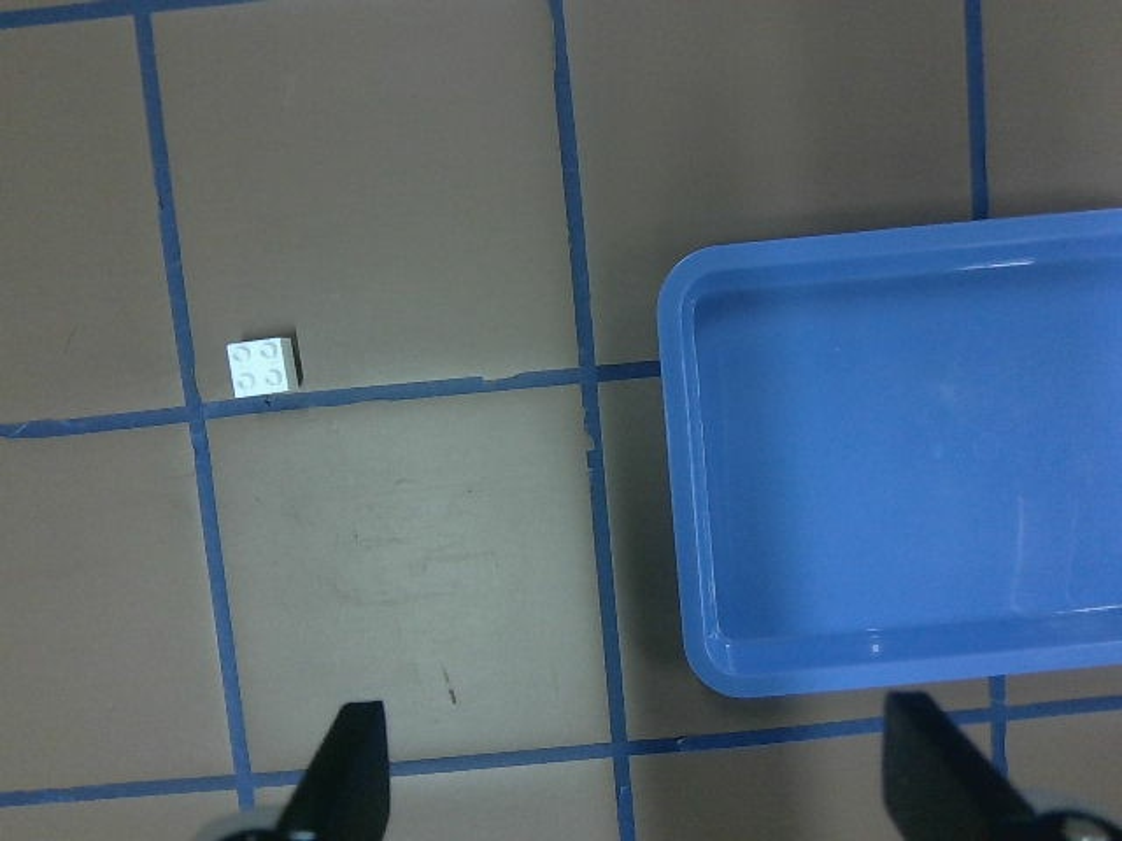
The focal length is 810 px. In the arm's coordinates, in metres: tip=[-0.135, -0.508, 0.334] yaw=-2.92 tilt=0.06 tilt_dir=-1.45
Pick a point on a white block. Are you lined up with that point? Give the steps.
White block: at (263, 367)
Going straight down, the gripper lands at: (587, 489)
Offset right in the image ~ -0.188 m
Offset up in the image ~ 0.079 m
Image right, in the arm's axes = (cos(yaw), sin(yaw)) = (cos(-2.92), sin(-2.92)) = (-0.976, -0.220)
Image up, in the arm's axes = (-sin(yaw), cos(yaw)) = (0.220, -0.976)
Move = offset right * image right + offset up * image up = -0.188 * (-0.976, -0.220) + 0.079 * (0.220, -0.976) = (0.201, -0.036) m
Target = tip + move = (-0.135, -0.508) + (0.201, -0.036) = (0.066, -0.544) m
Length of the move = sqrt(0.201**2 + (-0.036)**2) = 0.204 m
Lined up (within 0.02 m)? 0.204 >= 0.02, so no
